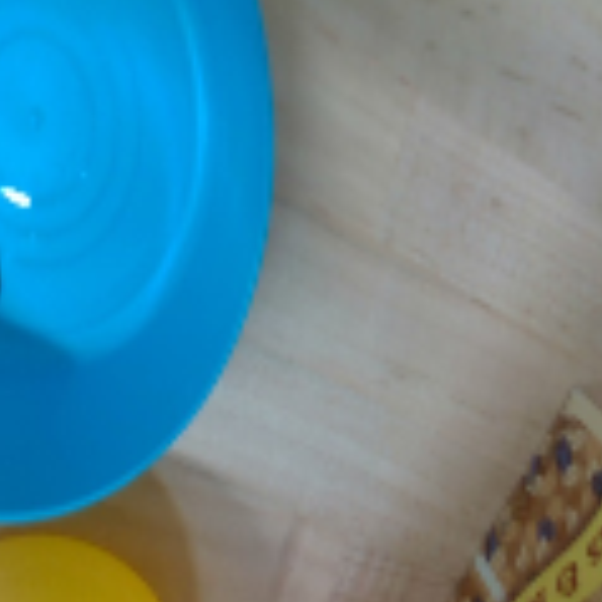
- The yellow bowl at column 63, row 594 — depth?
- 7.4 in
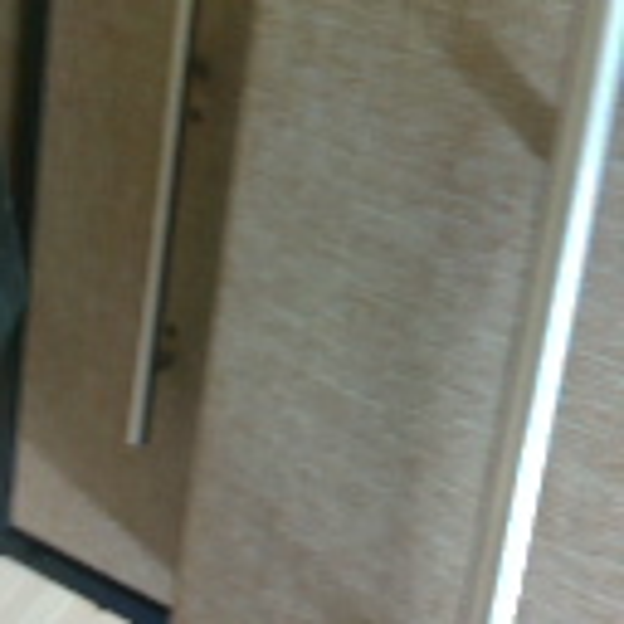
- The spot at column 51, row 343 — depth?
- 16.0 in
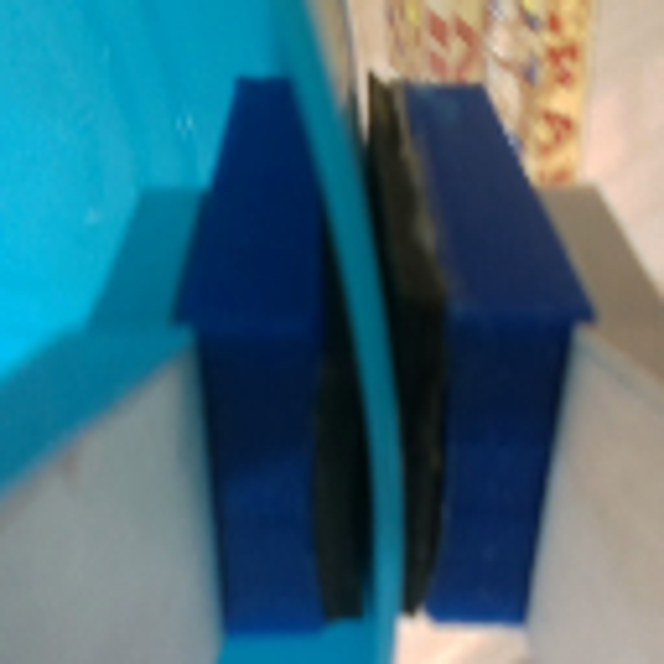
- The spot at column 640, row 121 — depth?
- 14.3 in
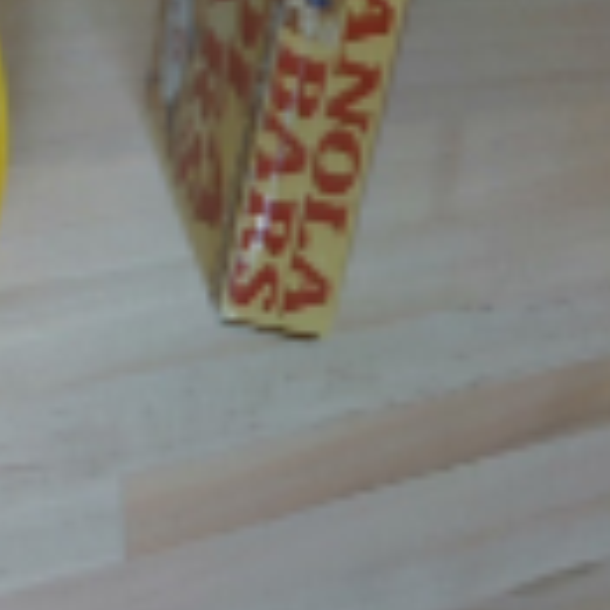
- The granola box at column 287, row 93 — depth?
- 9.1 in
